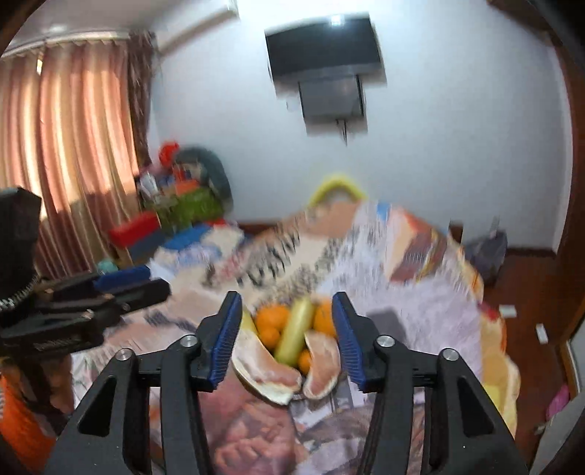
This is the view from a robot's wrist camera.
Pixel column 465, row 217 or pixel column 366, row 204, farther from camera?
Pixel column 465, row 217

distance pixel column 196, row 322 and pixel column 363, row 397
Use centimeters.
31.8 cm

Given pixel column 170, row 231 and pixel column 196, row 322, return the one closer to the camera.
Pixel column 196, row 322

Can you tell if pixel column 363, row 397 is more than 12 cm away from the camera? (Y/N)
Y

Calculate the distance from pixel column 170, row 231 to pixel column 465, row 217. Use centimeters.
226.0 cm

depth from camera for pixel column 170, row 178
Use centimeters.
165.8 cm

